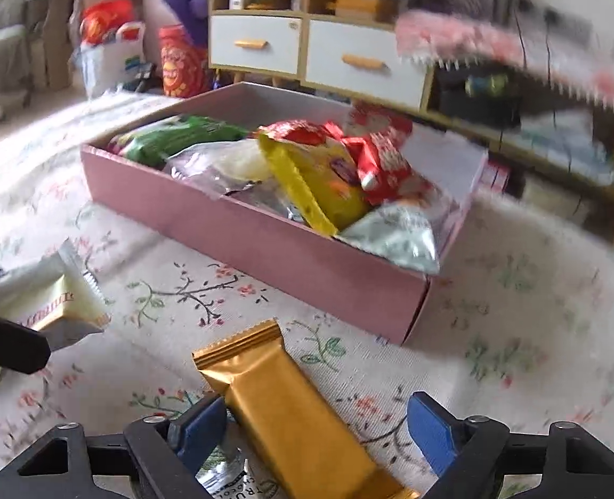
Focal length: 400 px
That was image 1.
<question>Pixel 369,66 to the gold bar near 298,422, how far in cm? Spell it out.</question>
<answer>one hundred two centimetres</answer>
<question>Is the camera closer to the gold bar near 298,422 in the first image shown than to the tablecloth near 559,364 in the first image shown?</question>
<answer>yes</answer>
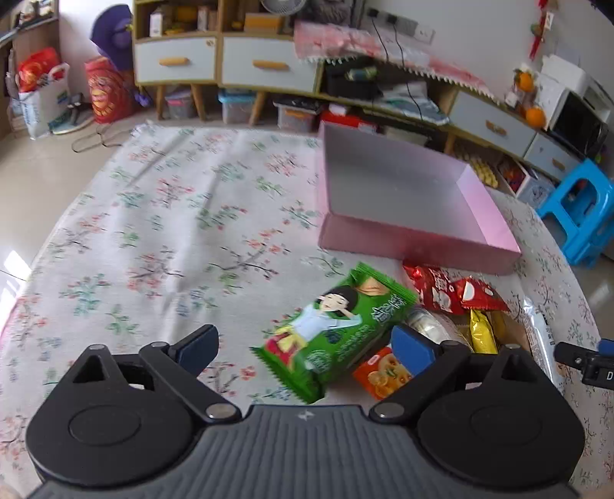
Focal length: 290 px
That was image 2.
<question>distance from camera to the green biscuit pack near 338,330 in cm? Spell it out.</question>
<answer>seventeen centimetres</answer>
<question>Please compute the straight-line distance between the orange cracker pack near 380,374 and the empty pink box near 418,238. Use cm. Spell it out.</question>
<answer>fifteen centimetres</answer>
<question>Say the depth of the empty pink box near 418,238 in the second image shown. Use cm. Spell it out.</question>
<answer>twenty-six centimetres</answer>
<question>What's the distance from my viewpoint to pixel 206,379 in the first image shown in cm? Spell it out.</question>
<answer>sixteen centimetres</answer>
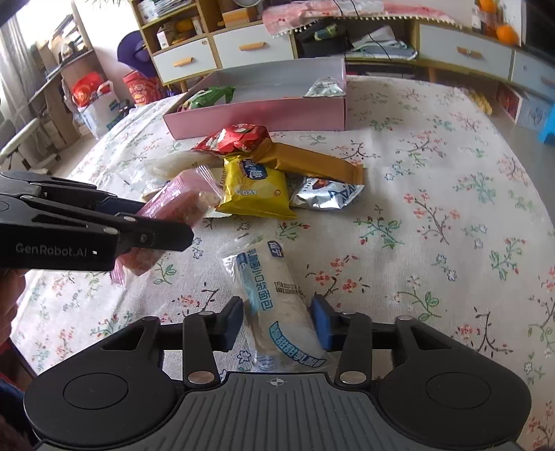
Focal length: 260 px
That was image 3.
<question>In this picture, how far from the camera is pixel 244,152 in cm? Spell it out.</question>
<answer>twenty-four centimetres</answer>
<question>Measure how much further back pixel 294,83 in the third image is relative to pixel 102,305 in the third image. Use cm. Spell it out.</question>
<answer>twenty-one centimetres</answer>
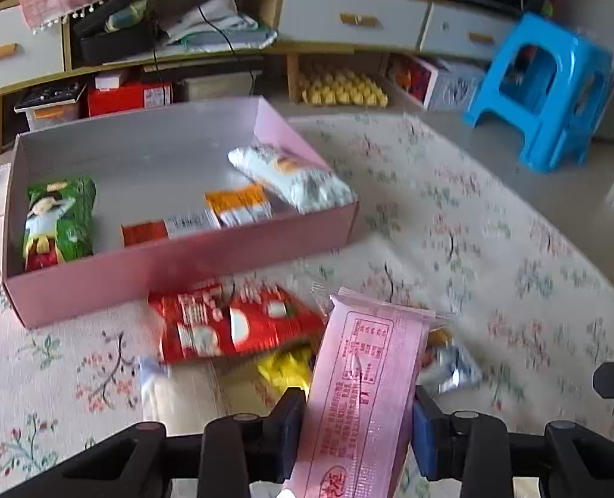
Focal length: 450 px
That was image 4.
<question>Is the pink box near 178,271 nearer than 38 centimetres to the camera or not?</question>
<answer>yes</answer>
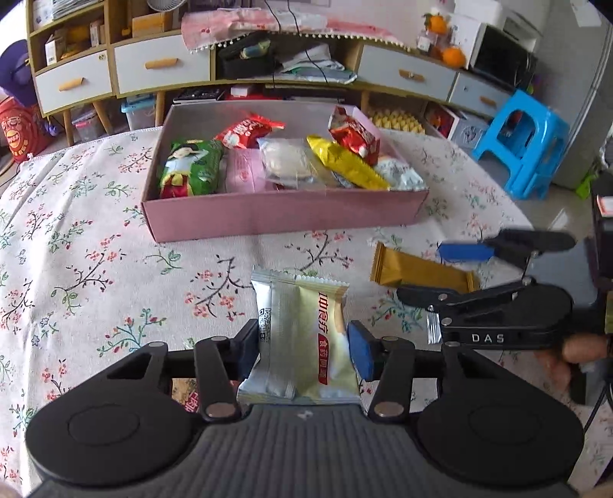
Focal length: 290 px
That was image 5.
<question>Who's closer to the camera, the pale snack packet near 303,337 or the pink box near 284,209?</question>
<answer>the pale snack packet</answer>
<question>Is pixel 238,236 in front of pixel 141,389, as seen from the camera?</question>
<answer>no</answer>
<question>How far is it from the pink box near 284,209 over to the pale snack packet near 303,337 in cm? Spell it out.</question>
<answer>eleven centimetres</answer>
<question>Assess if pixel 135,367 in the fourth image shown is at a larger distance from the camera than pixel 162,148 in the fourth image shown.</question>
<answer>no</answer>
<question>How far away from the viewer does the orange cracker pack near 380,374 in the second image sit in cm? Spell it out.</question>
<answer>sixteen centimetres</answer>
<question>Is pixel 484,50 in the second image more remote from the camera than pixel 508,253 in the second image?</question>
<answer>yes</answer>
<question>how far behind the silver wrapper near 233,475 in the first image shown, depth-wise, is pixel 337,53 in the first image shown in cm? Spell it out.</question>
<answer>eighty-nine centimetres</answer>
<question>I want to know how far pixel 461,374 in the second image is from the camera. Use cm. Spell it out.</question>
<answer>eight centimetres</answer>
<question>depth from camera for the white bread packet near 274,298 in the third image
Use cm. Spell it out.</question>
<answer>thirteen centimetres</answer>
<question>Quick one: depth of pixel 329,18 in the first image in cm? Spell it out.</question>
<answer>ninety-seven centimetres</answer>
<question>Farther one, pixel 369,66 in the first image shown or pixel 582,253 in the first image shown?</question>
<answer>pixel 369,66 in the first image shown</answer>
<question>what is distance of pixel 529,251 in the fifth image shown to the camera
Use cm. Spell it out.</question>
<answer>seventeen centimetres</answer>
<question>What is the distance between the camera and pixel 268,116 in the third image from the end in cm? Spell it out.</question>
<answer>twenty-nine centimetres</answer>
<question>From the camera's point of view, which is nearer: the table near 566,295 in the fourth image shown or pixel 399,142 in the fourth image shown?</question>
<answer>the table near 566,295 in the fourth image shown</answer>
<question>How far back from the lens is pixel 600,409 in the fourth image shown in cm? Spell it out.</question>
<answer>twenty-five centimetres</answer>
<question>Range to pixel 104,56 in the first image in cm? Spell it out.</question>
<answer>one hundred forty-five centimetres</answer>
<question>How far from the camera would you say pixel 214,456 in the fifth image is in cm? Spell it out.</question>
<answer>four centimetres</answer>
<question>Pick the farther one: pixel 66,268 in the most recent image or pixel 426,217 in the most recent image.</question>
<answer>pixel 426,217 in the most recent image</answer>
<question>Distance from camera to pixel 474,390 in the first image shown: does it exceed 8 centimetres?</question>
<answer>yes</answer>
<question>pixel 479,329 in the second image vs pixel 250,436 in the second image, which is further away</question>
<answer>pixel 479,329 in the second image</answer>
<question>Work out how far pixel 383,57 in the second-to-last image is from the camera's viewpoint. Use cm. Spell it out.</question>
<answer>one hundred fifty-four centimetres</answer>
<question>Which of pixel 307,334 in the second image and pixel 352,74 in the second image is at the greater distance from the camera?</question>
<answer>pixel 352,74 in the second image</answer>
